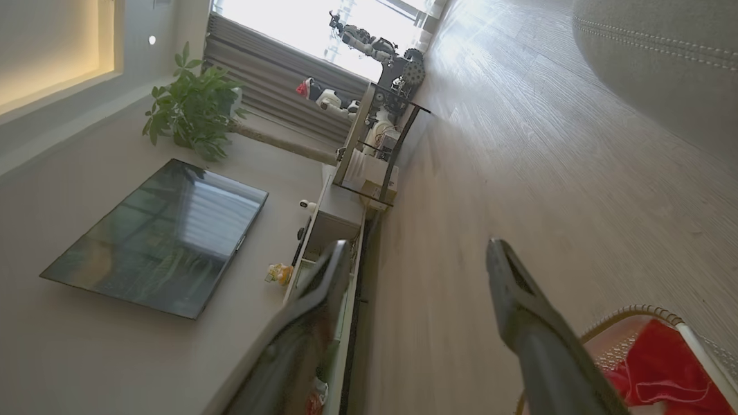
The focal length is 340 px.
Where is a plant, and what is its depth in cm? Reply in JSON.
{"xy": [192, 109], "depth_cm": 297.4}
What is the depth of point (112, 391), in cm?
148.5
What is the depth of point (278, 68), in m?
3.529
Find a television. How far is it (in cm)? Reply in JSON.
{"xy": [157, 236], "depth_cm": 210.5}
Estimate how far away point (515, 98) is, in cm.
118.8
